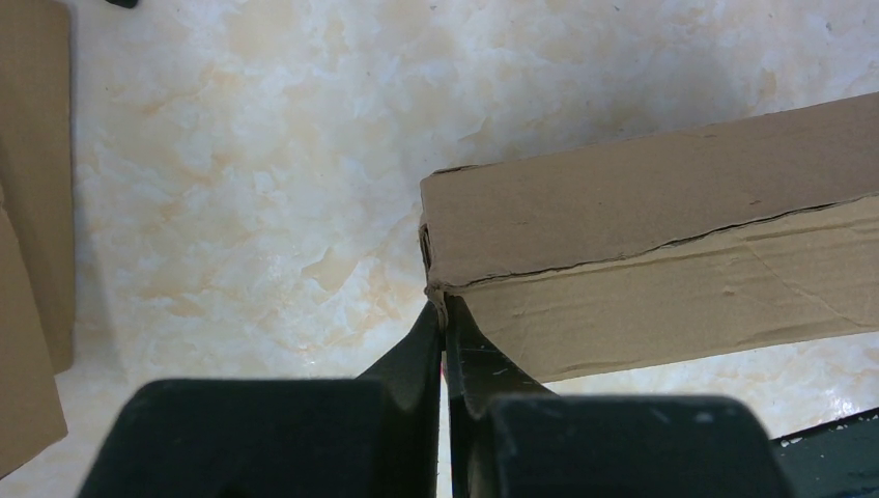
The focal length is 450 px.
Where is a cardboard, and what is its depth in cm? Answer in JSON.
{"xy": [663, 248], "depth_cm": 14.6}
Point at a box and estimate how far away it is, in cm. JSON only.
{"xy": [34, 20], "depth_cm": 27.9}
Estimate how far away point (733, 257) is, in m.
0.153
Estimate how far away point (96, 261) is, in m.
0.327
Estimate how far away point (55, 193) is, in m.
0.303
